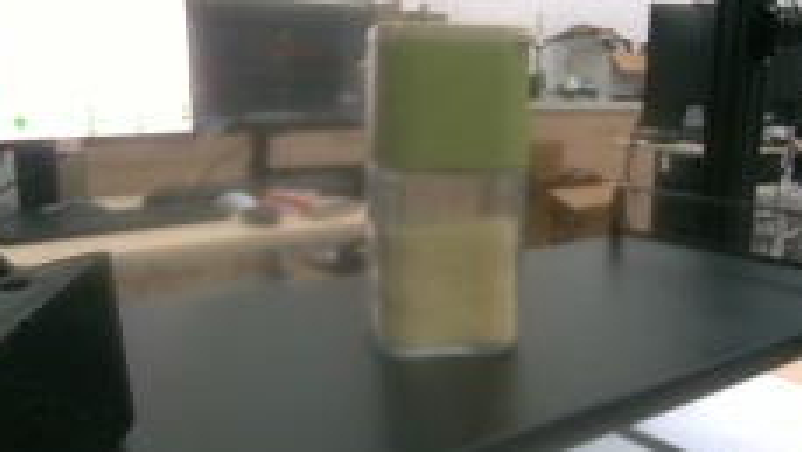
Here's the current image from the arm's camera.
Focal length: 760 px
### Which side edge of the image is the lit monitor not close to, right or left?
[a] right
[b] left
[a]

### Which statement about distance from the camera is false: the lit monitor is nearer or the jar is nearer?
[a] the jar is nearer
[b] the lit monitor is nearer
[b]

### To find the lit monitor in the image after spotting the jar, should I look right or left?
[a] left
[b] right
[a]

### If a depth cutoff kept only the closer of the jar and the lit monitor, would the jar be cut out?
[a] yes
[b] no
[b]

